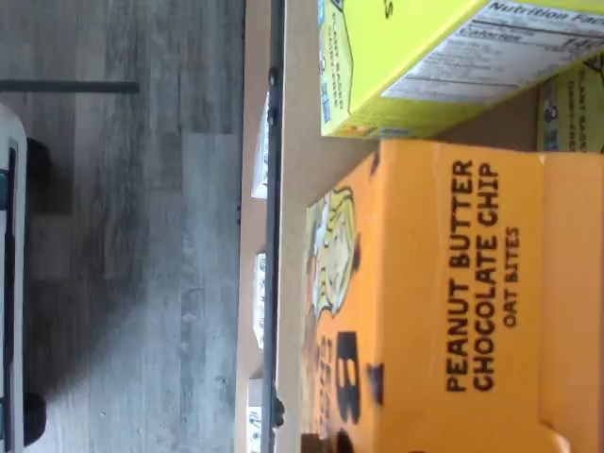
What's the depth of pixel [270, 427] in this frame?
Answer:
Around 10.5 inches.
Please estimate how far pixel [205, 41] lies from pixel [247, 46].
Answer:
About 4.2 inches.
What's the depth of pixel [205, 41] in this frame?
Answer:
That's 38.9 inches.
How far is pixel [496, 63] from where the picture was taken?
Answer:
Close to 6.3 inches.
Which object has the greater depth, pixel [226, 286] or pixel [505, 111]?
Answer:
Looks like pixel [226, 286].
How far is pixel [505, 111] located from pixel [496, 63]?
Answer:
roughly 5.1 inches
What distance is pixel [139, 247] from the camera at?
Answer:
Approximately 37.6 inches.
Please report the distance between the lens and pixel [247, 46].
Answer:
Close to 36.4 inches.
